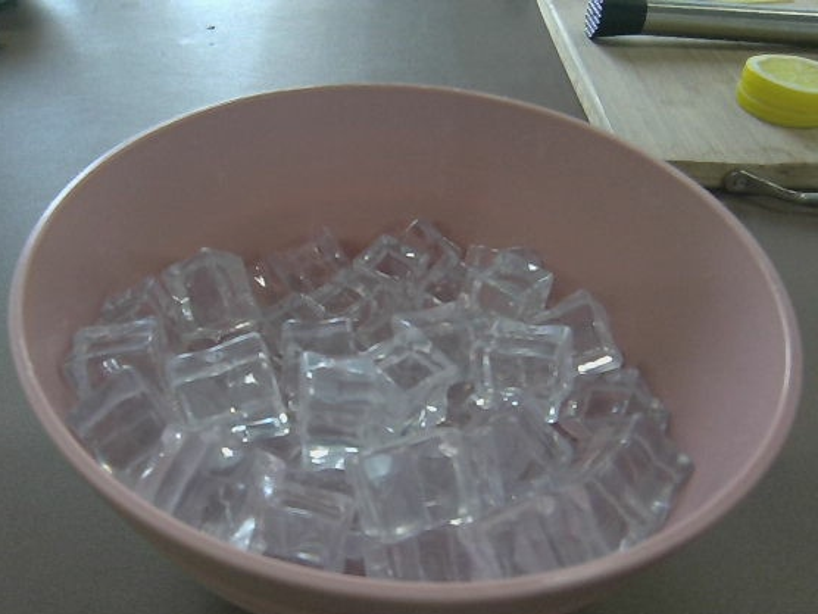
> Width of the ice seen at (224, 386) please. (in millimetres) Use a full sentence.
The true width of the ice seen at (224, 386) is 27 mm.
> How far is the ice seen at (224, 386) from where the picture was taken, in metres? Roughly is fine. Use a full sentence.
The ice seen at (224, 386) lies at roughly 0.19 m from the camera.
